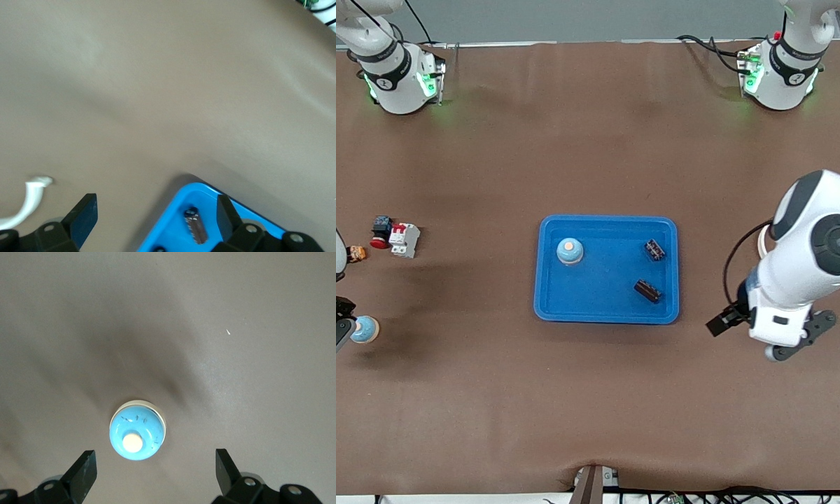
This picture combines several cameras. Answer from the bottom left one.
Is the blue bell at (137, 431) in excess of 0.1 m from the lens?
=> yes
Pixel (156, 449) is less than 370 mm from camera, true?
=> yes
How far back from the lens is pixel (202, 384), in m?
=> around 0.229 m
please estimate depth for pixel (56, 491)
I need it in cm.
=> around 9.9 cm
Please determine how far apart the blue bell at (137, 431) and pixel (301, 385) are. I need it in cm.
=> around 18.9 cm
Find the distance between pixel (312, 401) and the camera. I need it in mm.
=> around 231 mm
